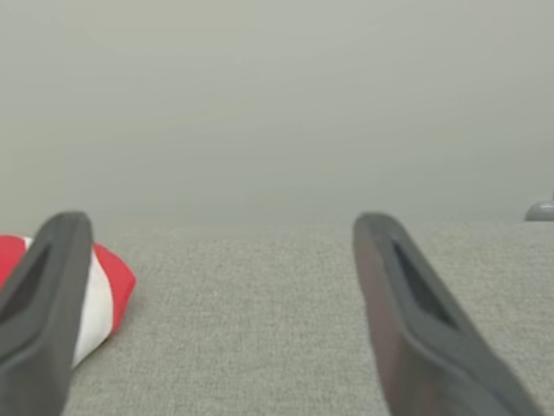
the spot at pixel (408, 105) depth estimate: 28.0 inches
the spot at pixel (109, 72) depth (from camera): 27.9 inches
the spot at pixel (353, 198) range from camera: 29.8 inches
range to the spot at pixel (460, 174): 29.2 inches
